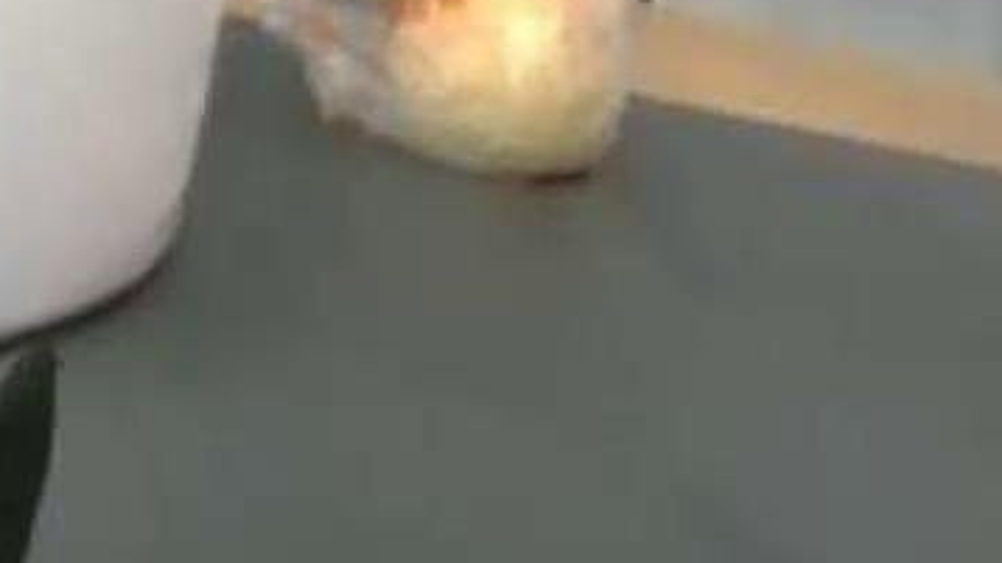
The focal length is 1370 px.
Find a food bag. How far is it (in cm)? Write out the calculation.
Position in the image: (463, 26)
Opposite edges: (261, 7), (639, 7)
Size in the image = 639 − 261 = 378 px
Real size ≈ 11.9 cm
Distance = focal length × real size ÷ size in the image = 1370 × 11.9 ÷ 378 = 43.1 cm
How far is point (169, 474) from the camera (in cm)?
25.1
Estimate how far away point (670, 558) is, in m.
0.27
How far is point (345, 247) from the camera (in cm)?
36.2
